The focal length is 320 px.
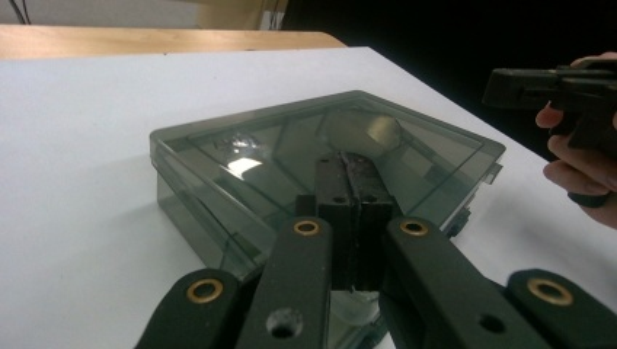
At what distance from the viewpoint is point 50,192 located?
16.6cm

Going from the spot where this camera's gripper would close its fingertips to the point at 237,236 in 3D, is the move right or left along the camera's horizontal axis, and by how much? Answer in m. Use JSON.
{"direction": "left", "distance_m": 0.038}

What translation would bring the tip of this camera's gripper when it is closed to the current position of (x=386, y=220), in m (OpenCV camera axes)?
(0.010, 0.010, -0.030)

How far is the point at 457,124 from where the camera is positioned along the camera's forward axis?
0.45 meters

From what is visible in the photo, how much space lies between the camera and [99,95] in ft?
0.77

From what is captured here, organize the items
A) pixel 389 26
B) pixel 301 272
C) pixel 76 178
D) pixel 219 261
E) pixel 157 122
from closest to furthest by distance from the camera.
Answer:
1. pixel 301 272
2. pixel 219 261
3. pixel 76 178
4. pixel 157 122
5. pixel 389 26

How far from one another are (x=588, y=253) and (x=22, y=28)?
59.2cm

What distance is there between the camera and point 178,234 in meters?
0.17

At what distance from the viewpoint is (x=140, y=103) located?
9.59 inches

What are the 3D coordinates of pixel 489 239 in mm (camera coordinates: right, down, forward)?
(158, 56, 273)

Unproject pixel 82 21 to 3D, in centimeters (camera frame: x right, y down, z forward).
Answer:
(-117.7, -80.1, 163.0)

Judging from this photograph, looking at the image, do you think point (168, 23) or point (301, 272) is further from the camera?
point (168, 23)

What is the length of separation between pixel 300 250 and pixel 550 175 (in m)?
0.29

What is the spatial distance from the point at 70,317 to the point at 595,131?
31.7 cm

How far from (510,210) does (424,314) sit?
1.065 ft

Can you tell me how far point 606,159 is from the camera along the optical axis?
23.2cm

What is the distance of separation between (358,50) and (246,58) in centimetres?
25.1

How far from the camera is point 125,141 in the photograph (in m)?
0.21

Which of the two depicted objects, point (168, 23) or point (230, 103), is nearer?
point (230, 103)

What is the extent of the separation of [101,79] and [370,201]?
0.26m

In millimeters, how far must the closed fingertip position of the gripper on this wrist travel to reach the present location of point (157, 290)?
104

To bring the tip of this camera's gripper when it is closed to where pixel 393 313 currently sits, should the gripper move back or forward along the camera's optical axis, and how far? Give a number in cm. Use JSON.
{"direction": "back", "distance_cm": 3.8}

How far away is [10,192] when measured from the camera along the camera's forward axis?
15.9 centimetres

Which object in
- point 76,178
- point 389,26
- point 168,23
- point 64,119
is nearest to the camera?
point 76,178

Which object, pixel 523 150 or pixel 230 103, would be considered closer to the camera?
pixel 230 103

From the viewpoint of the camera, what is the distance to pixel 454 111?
1.596 feet

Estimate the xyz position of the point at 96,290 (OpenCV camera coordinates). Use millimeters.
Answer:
(-94, 52, 140)
